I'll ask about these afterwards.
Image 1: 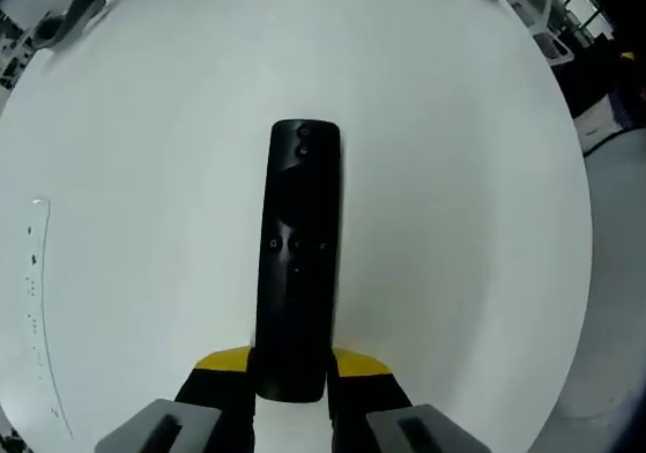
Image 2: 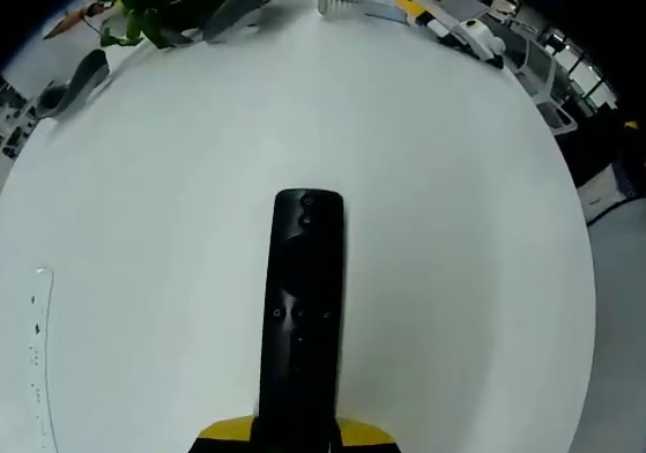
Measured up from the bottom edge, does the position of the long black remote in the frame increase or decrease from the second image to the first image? increase
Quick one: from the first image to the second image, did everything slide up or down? down
